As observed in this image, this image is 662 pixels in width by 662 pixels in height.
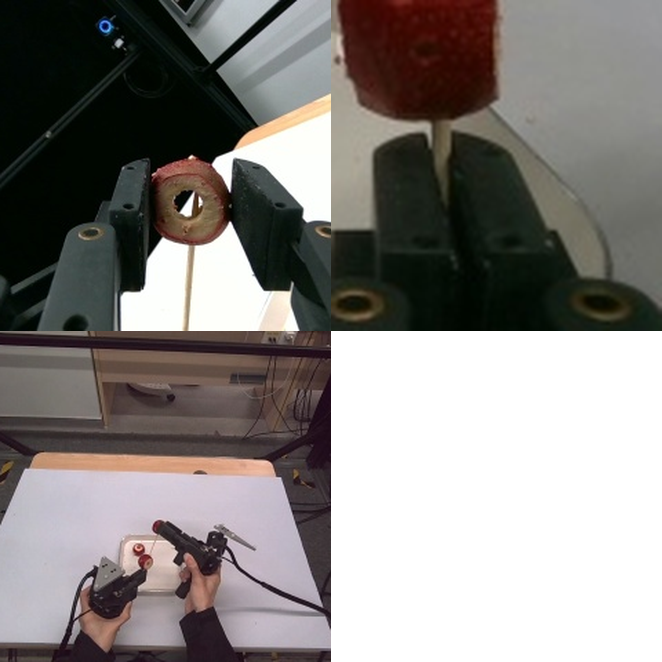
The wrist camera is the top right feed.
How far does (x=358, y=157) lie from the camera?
207mm

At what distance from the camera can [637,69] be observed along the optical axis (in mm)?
300

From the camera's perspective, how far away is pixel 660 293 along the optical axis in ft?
0.713

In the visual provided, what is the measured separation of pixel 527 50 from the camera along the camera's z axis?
0.283m

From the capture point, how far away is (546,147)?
0.246 m

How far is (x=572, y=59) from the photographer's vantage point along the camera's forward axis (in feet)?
0.947

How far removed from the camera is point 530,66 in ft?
0.907

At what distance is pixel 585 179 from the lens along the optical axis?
0.241 metres

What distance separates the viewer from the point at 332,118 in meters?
0.214
